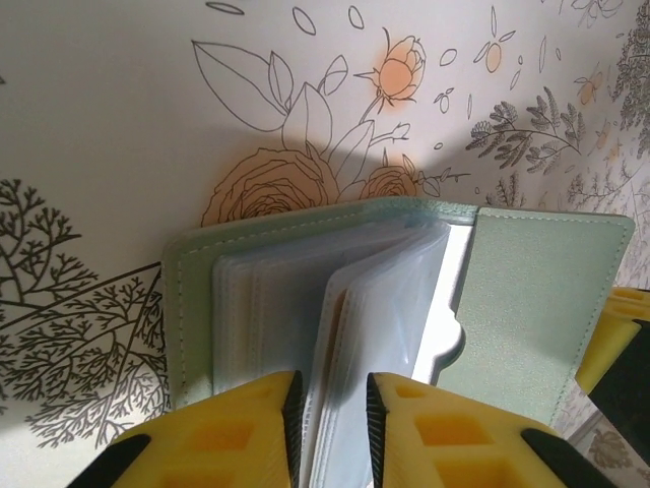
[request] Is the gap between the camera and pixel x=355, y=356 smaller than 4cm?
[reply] Nope.
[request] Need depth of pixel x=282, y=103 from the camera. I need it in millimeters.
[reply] 92
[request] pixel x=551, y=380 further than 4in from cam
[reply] Yep.
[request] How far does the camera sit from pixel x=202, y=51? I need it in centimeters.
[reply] 7.8
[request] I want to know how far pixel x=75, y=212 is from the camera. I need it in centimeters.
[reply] 7.3
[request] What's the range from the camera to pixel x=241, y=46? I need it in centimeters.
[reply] 8.2
